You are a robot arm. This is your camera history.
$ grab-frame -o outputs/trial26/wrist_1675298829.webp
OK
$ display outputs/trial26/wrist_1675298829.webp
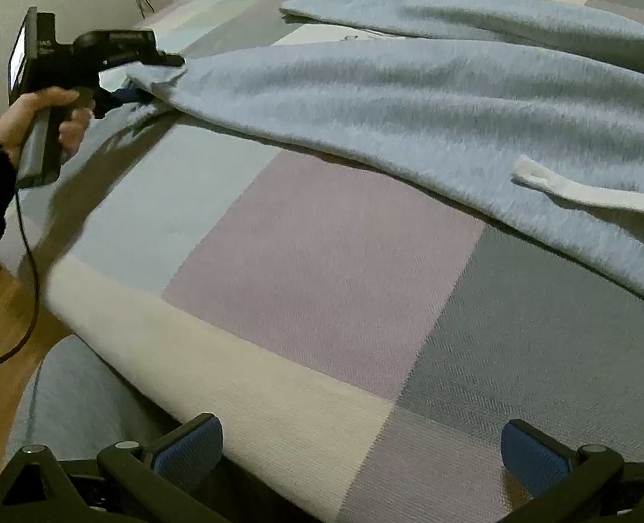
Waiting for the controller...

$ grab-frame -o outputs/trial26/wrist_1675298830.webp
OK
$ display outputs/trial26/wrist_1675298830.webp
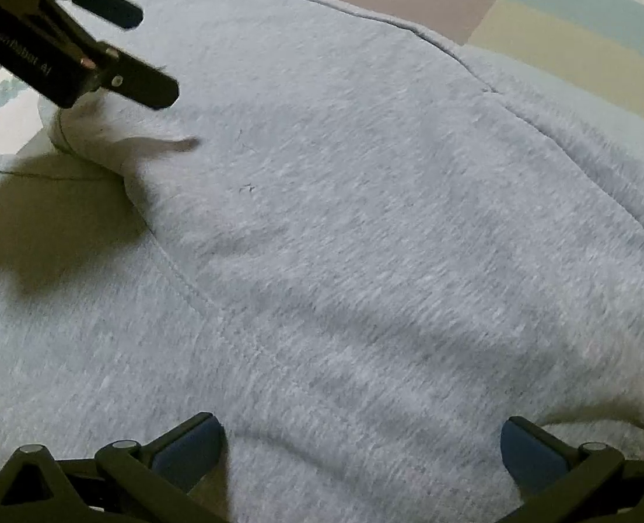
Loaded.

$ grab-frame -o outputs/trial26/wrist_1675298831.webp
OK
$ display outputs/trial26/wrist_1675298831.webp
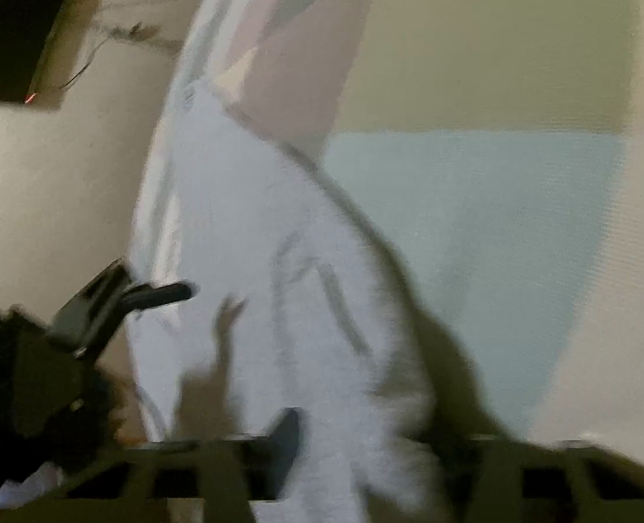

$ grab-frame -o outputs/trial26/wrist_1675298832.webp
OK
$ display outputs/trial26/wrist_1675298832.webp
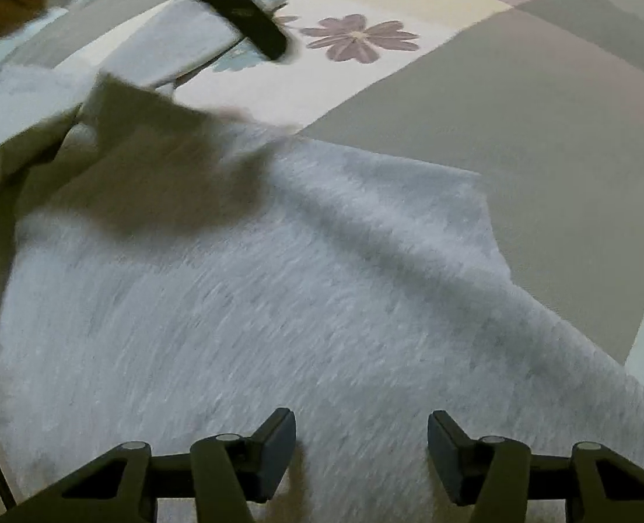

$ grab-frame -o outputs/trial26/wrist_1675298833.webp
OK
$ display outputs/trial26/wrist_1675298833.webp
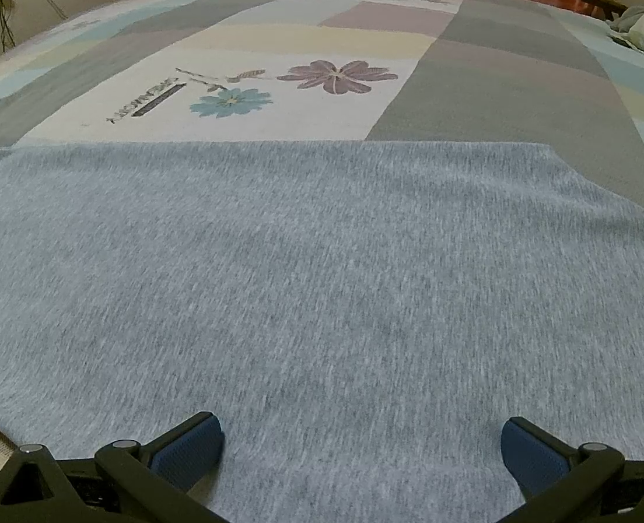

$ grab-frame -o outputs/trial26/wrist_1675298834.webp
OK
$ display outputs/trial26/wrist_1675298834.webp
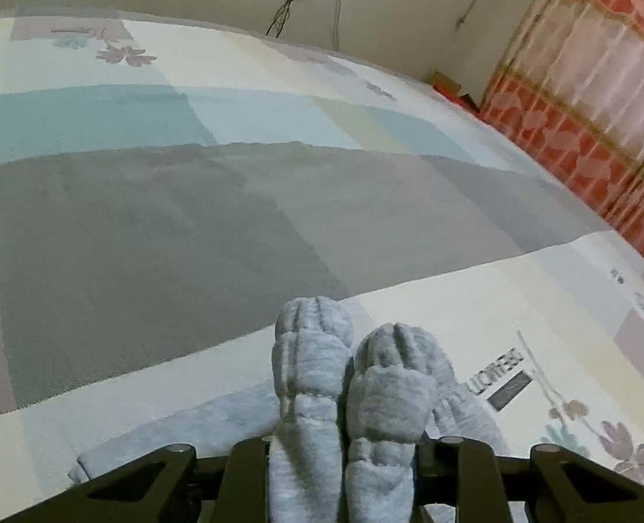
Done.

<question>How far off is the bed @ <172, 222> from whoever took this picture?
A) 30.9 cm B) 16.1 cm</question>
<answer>A</answer>
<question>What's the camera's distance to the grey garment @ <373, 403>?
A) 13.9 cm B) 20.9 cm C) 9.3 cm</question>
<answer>C</answer>
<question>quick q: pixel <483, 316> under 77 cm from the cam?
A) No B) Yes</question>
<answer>B</answer>
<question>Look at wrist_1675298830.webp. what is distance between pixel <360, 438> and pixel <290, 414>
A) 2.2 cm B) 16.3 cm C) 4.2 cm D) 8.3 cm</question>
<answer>A</answer>
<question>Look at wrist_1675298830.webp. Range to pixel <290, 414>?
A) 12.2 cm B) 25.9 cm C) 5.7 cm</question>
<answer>A</answer>
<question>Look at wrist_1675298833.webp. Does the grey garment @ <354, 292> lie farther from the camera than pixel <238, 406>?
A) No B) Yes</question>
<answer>B</answer>
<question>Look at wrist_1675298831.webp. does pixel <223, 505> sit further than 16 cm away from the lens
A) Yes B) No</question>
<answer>B</answer>
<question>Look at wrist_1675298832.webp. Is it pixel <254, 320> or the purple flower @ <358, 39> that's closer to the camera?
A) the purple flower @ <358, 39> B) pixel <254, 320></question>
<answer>B</answer>
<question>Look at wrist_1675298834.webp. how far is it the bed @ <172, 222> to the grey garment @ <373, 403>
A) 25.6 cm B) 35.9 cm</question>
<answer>A</answer>
